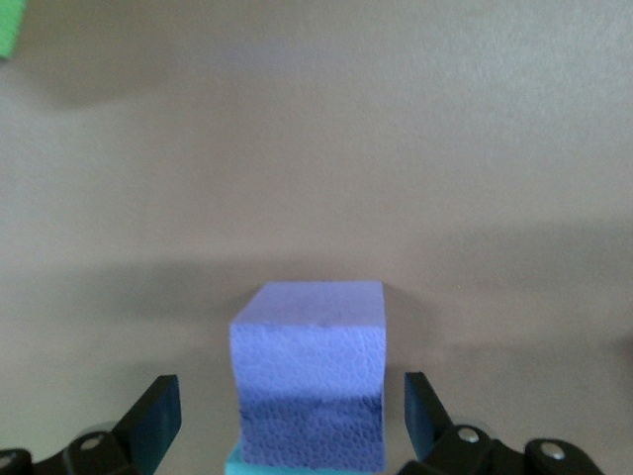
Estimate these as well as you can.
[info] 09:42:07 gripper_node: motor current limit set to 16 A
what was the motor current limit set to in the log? 16 A
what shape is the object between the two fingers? it's a block, roughly like a cube.
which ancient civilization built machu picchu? machu picchu was built by the inca.
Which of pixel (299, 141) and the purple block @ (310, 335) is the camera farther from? pixel (299, 141)
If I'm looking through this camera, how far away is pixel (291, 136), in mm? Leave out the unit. 181
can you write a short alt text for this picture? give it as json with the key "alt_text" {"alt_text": "a bluish-purple block on top of a teal one, between two black gripper fingers"}
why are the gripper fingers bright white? they're not, they're black
